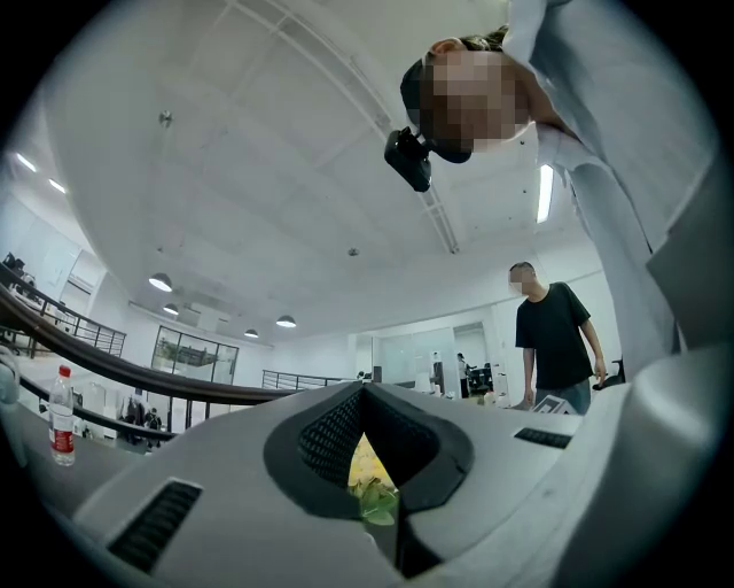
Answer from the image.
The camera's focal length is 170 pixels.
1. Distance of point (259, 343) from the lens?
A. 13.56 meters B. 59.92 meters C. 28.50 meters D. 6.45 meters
D. 6.45 meters
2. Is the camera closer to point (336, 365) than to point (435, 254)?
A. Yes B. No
B. No
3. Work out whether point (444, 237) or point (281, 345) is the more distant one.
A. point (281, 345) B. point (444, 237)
A. point (281, 345)
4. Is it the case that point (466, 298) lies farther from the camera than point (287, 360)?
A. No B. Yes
A. No
